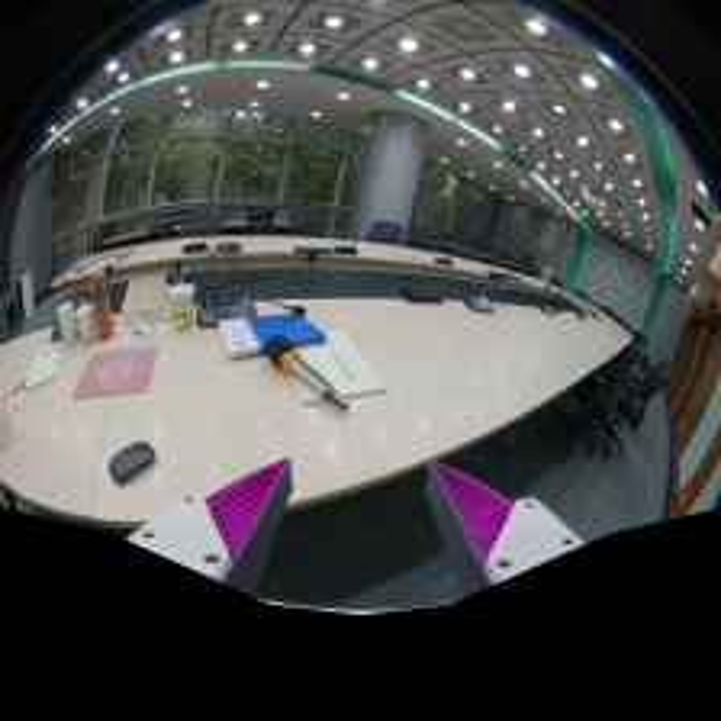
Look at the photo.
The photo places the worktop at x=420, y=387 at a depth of 74 cm.
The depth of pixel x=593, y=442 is 170 cm.
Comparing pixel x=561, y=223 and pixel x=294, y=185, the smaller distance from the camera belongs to pixel x=294, y=185.
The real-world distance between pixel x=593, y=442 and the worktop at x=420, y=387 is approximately 219 cm.
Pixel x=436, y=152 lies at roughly 514 cm from the camera.
